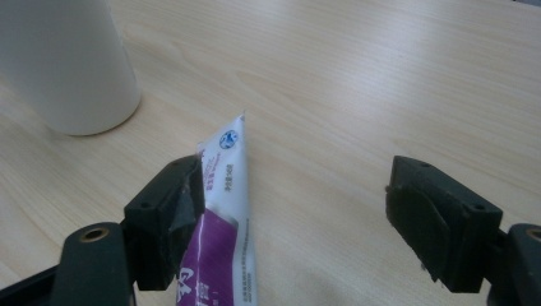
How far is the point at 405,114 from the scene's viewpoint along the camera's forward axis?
22.4 cm

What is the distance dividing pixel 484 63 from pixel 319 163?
0.22 m

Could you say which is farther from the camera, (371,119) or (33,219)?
(371,119)

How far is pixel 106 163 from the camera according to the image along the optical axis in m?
0.19

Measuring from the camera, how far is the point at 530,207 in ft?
0.57

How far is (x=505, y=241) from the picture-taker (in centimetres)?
6.3

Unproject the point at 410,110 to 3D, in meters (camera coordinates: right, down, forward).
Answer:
(0.115, -0.035, 0.227)

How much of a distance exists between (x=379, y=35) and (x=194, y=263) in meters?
0.30

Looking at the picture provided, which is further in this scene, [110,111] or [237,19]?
[237,19]

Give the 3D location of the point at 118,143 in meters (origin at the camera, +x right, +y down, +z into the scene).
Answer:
(-0.109, -0.007, 0.198)

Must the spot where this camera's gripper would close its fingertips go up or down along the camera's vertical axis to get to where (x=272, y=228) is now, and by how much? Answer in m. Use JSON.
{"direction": "down", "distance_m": 0.037}

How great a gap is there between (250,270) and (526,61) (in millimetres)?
335

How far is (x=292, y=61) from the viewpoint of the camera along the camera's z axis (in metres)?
0.27

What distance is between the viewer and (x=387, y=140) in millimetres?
205

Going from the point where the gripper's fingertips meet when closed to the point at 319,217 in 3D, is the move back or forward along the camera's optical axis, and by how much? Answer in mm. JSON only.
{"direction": "forward", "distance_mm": 53}

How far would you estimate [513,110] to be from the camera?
0.754 ft

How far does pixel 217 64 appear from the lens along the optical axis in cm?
26.1

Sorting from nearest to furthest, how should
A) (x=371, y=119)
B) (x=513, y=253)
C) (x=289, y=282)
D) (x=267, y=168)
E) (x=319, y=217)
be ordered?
(x=513, y=253) < (x=289, y=282) < (x=319, y=217) < (x=267, y=168) < (x=371, y=119)

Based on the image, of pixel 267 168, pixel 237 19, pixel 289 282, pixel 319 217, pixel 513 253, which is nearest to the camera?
pixel 513 253

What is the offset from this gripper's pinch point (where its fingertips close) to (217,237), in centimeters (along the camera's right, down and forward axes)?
(-3.3, 3.3, 1.7)

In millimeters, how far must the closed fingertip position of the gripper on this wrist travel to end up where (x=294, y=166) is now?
77

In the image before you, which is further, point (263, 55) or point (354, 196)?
point (263, 55)

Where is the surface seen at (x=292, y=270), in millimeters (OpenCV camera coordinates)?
(12, 62, 146)

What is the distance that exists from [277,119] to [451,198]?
158mm

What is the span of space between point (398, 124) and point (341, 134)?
0.05m

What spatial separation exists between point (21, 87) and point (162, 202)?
16.3cm

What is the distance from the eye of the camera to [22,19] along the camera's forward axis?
13.2cm
